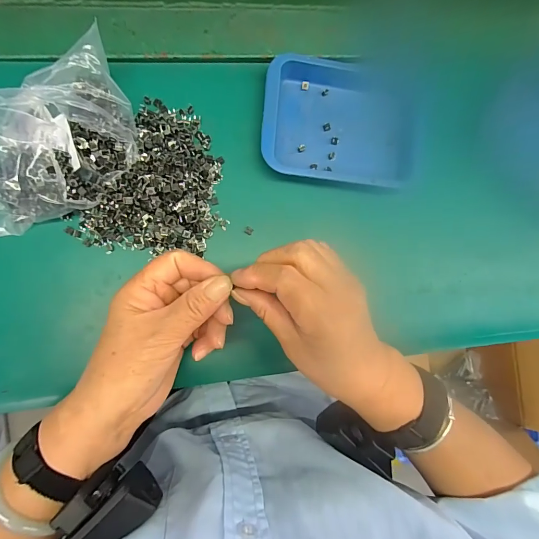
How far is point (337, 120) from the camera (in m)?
0.326
